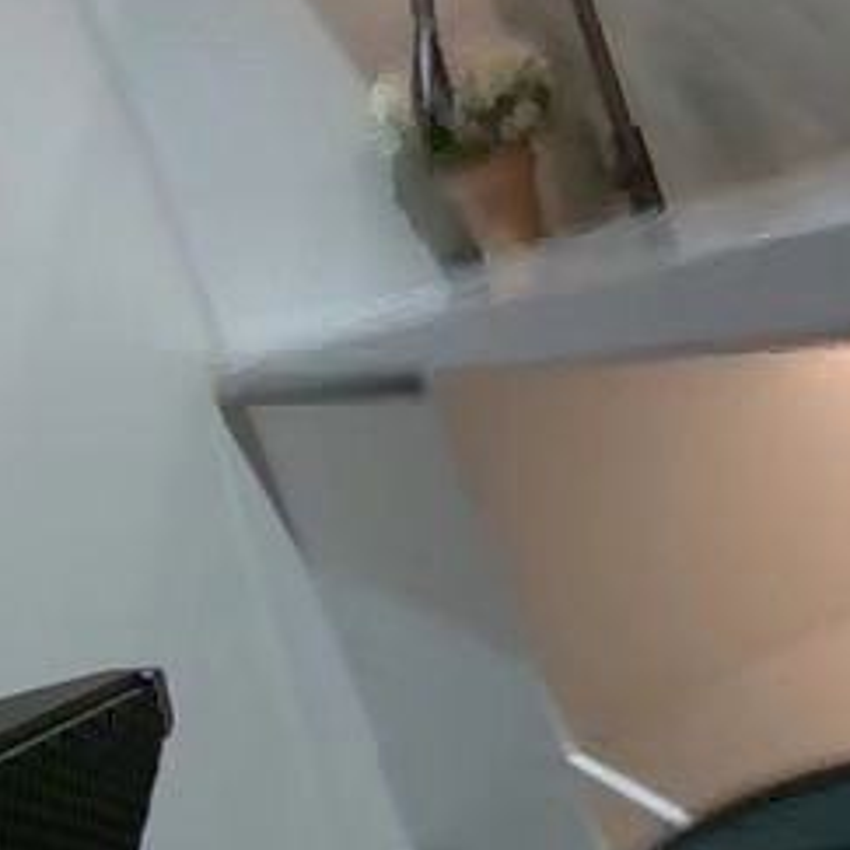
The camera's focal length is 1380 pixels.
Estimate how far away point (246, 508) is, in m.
1.735
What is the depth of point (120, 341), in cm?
164.4
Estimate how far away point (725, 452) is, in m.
1.112
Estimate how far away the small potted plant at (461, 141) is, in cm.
163.7
